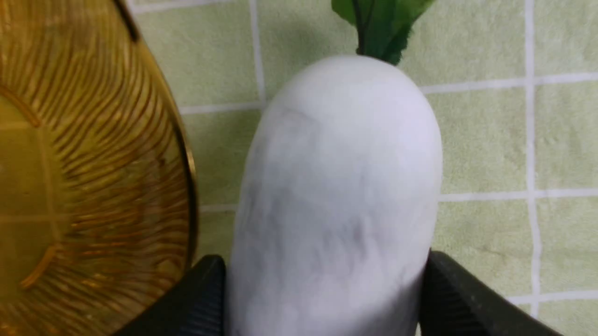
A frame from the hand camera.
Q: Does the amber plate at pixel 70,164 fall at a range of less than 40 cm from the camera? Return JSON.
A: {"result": true}
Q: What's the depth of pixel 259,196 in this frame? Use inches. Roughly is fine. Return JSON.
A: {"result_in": 4}
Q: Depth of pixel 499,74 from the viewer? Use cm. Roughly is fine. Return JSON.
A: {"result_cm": 15}
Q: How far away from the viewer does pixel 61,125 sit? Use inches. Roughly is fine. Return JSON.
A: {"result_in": 7}
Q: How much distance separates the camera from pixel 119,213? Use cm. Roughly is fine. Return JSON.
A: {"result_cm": 18}
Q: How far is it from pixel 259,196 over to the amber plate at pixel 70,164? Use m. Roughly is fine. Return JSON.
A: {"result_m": 0.12}
